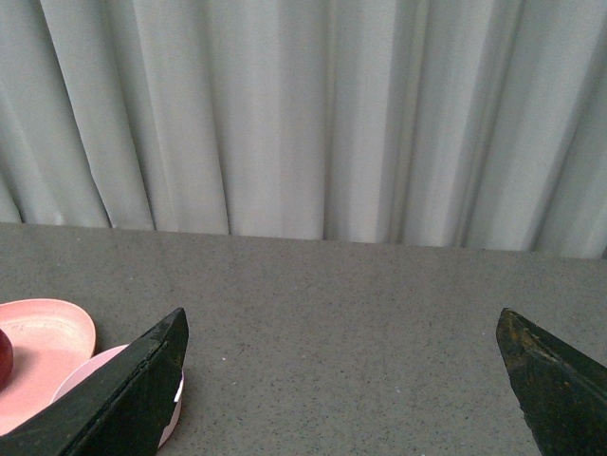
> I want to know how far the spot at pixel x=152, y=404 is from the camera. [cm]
8.1 cm
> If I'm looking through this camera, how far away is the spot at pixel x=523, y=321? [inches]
3.6 in
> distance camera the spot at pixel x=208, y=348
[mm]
467 mm
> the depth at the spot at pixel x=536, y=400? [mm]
85 mm
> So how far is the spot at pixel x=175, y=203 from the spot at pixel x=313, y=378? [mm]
403 mm
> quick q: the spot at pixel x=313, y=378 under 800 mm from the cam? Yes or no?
yes
